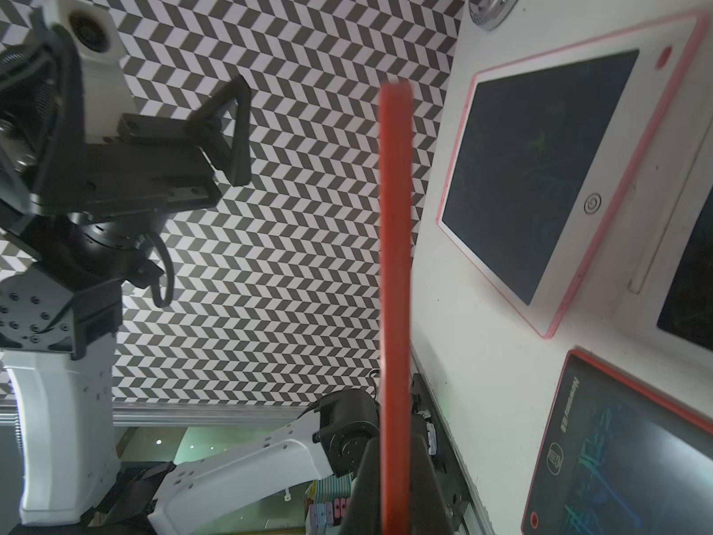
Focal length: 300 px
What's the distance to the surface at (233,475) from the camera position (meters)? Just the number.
0.325
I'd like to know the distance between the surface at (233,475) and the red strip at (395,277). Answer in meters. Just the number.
0.370
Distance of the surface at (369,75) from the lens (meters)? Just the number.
0.534
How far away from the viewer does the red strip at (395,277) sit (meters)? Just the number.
0.054
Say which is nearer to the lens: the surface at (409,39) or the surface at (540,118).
surface at (540,118)
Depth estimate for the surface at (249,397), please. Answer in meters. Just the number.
0.737
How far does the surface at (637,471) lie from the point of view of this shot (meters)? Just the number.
0.148
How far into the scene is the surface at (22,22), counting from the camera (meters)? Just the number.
0.435
